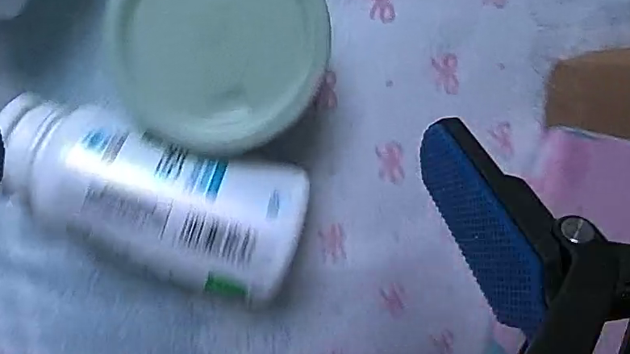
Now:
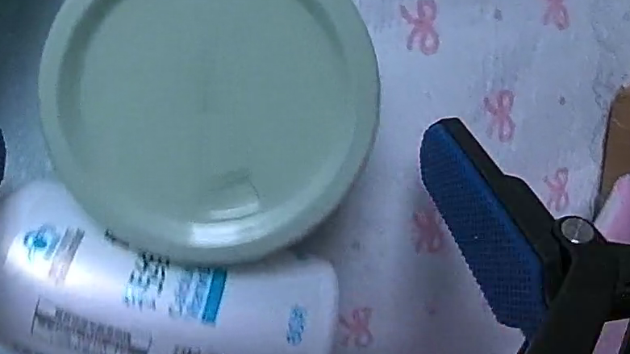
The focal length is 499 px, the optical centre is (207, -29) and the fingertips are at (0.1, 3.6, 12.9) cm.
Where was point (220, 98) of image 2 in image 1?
[224, 38]
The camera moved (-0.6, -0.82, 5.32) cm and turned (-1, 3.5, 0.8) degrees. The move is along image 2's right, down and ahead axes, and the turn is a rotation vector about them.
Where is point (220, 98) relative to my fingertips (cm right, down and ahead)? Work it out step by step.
Same point in image 1: (224, 38)
Lens distortion: small
With the camera's turn undone = (224, 38) rotated by (1, -3.5, -0.8) degrees = (194, 29)
Parallax in y = 29 - 98 = -69 px
Pixels from centre = 29 - (-29) = 58 px
Depth = (focal length * move down - pixels from centre * move ahead) / parallax = (499 * (-0.82) - 58 * 5.32) / (-69) = (-409.18 - 308.56) / (-69) = -717.74 / (-69) = 10.4 cm
Right of the camera = (x - centre x) * depth / focal length = (220 - 207) * 10.4 / 499 = 0.3 cm
Down from the camera = (y - centre y) * depth / focal length = (98 - (-29)) * 10.4 / 499 = 2.6 cm
From the fingertips = (right, down, depth) - fingertips = (0.3, 2.6, 10.4) - (0.1, 3.6, 12.9) = (0.2, -1.0, -2.5) cm
If I closed now, would that point be between the fingertips? maybe
